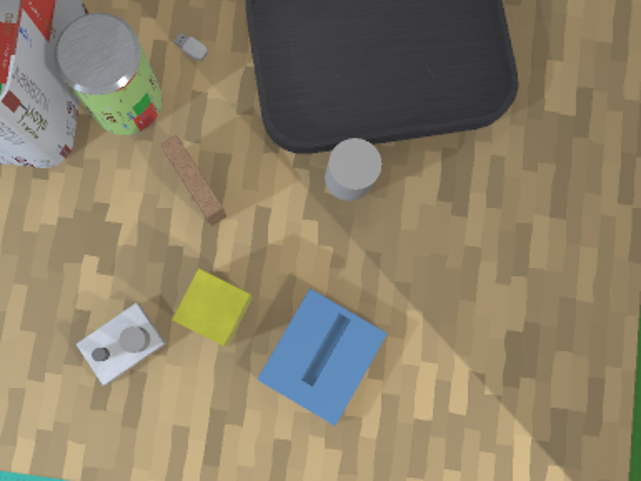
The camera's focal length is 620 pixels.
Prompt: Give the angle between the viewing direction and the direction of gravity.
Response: 11°

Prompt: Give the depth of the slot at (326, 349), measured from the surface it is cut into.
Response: 0.008 m

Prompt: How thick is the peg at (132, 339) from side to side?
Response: 0.024 m

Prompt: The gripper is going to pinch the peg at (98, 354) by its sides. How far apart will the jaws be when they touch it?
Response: 0.013 m

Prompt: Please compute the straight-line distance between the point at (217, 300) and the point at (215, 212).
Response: 0.083 m

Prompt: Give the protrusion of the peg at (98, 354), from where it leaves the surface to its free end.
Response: 0.015 m

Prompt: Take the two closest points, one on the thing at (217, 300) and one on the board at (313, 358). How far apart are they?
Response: 0.041 m

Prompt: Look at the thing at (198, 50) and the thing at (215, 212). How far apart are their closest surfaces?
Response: 0.094 m

